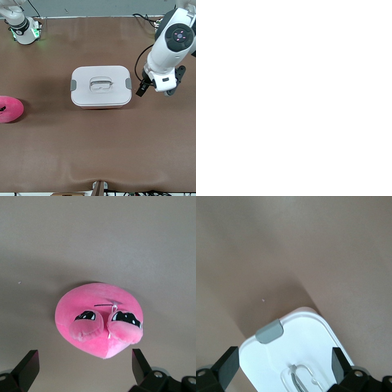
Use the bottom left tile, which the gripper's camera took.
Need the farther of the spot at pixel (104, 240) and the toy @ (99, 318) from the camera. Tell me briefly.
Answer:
The spot at pixel (104, 240), by depth.
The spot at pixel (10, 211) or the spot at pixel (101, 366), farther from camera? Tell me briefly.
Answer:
It's the spot at pixel (101, 366).
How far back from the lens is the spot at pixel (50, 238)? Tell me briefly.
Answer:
Somewhere near 37.3 centimeters.
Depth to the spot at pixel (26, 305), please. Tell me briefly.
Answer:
It's 40.4 centimeters away.
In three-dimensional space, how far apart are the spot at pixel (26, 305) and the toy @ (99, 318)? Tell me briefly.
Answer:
They're about 25.1 centimeters apart.
